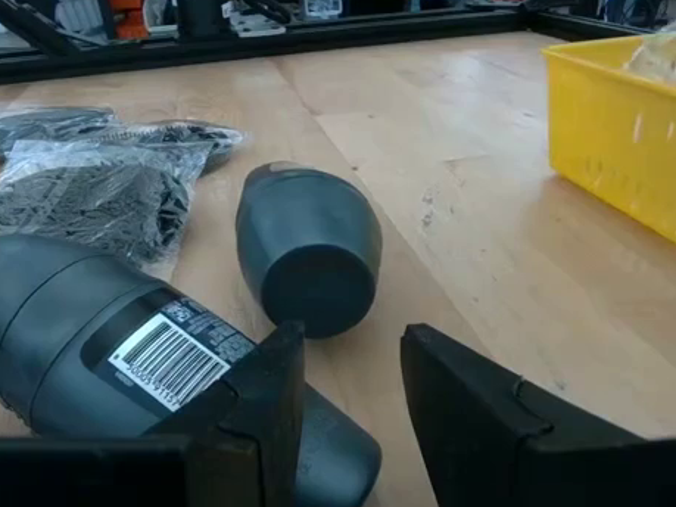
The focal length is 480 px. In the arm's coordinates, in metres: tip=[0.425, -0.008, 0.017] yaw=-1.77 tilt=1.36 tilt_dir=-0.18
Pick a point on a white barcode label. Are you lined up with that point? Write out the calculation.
White barcode label: pixel (162, 358)
Spot straight below the gripper: (352, 422)
Offset right in the image: about -0.040 m
Offset up in the image: about -0.007 m (measured parallel to the ground, though from here the point appears above the landing spot)
Image right, in the arm's axes = (cos(yaw), sin(yaw)) = (cos(-1.77), sin(-1.77)) = (-0.198, -0.980)
Image up, in the arm's axes = (-sin(yaw), cos(yaw)) = (0.980, -0.198)
Move = offset right * image right + offset up * image up = -0.040 * (-0.198, -0.980) + (-0.007) * (0.980, -0.198) = (0.001, 0.041) m
Target = tip + move = (0.425, -0.008) + (0.001, 0.041) = (0.426, 0.033) m
Distance to move = sqrt(0.001^2 + 0.041^2) = 0.041 m
Lined up (within 0.02 m)? 0.041 >= 0.02, so no
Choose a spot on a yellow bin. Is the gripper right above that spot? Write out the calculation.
Yellow bin: pixel (666, 149)
Spot straight below the gripper: (352, 422)
Offset right in the image: about 0.114 m
Offset up in the image: about 0.075 m
Image right, in the arm's axes = (cos(yaw), sin(yaw)) = (cos(-1.77), sin(-1.77)) = (-0.198, -0.980)
Image up, in the arm's axes = (-sin(yaw), cos(yaw)) = (0.980, -0.198)
Move = offset right * image right + offset up * image up = 0.114 * (-0.198, -0.980) + 0.075 * (0.980, -0.198) = (0.051, -0.127) m
Target = tip + move = (0.425, -0.008) + (0.051, -0.127) = (0.476, -0.135) m
Distance to move = sqrt(0.051^2 + (-0.127)^2) = 0.137 m
Lined up (within 0.02 m)? 0.137 >= 0.02, so no
